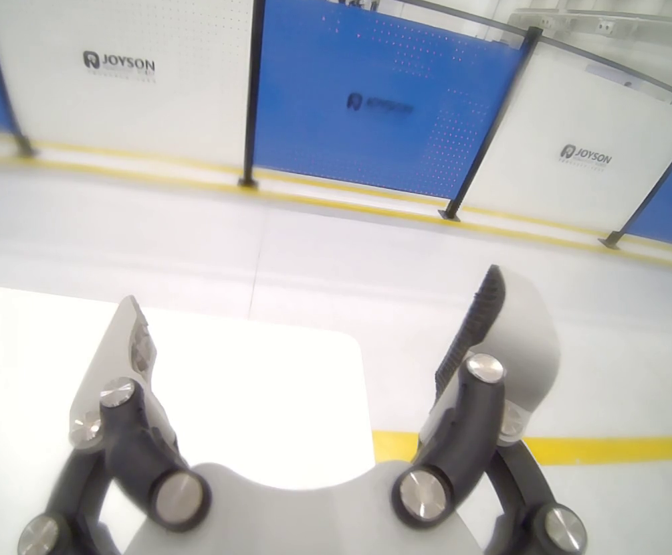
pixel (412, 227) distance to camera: 2.05 metres
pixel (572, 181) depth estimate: 2.25 metres
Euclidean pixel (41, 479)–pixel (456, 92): 2.24 metres
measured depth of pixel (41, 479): 0.28 metres
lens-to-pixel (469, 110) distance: 1.92 metres
